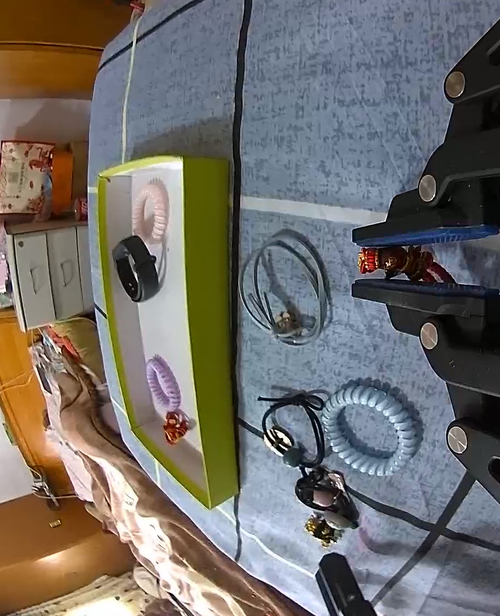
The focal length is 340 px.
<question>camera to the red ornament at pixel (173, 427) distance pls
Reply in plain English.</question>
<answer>The red ornament at pixel (173, 427) sits about 300 mm away.</answer>
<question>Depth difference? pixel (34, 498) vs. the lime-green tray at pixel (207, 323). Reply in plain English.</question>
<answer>Around 1600 mm deeper.</answer>
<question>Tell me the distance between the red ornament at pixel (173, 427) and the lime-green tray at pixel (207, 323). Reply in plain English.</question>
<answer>Approximately 151 mm.</answer>
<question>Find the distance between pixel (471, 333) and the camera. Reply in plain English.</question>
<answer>Estimated at 61 mm.</answer>
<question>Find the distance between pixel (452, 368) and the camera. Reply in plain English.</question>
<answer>Depth: 62 mm.</answer>
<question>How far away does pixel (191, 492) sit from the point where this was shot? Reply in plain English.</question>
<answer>Somewhere near 274 mm.</answer>
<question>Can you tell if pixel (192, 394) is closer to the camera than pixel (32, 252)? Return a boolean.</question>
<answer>true</answer>
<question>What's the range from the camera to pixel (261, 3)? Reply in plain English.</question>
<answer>135 mm from the camera.</answer>
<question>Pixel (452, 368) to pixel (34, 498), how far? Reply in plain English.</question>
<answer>2781 mm or so.</answer>
